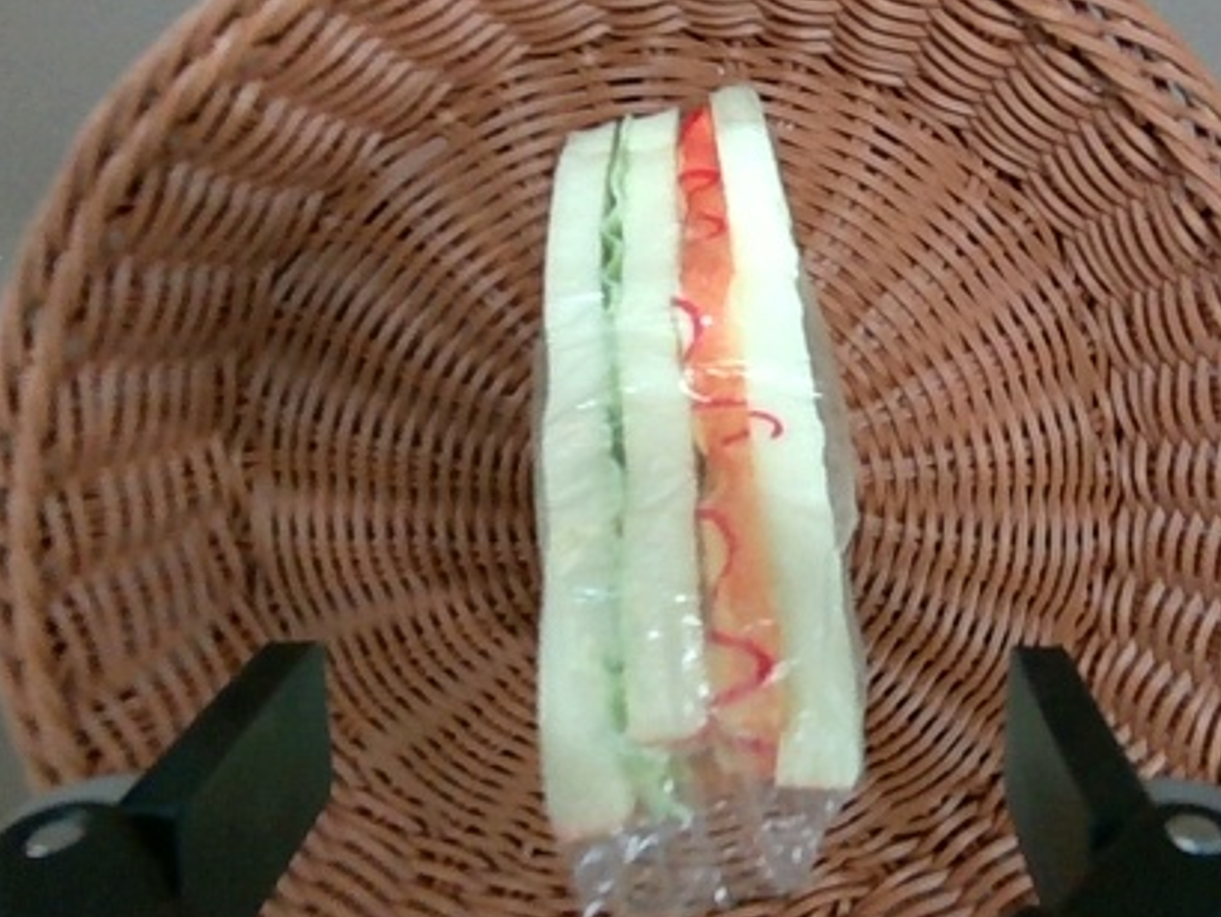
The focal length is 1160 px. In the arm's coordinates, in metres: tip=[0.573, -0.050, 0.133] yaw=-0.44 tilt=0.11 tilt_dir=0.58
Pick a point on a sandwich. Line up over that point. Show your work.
Sandwich: at (692, 492)
Spot straight below the gripper: (676, 634)
Error right in the picture ≈ 0.002 m
Error up in the picture ≈ 0.019 m
Picture right, in the arm's axes = (cos(yaw), sin(yaw)) = (cos(-0.44), sin(-0.44)) = (0.905, -0.426)
Picture up, in the arm's axes = (-sin(yaw), cos(yaw)) = (0.426, 0.905)
Move = error right * picture right + error up * picture up = 0.002 * (0.905, -0.426) + 0.019 * (0.426, 0.905) = (0.010, 0.016) m
New position = tip + move = (0.573, -0.050) + (0.010, 0.016) = (0.583, -0.034) m
Distance to move = sqrt(0.010^2 + 0.016^2) = 0.019 m
Lined up before the move (within 0.02 m)? 0.019 < 0.02, so yes
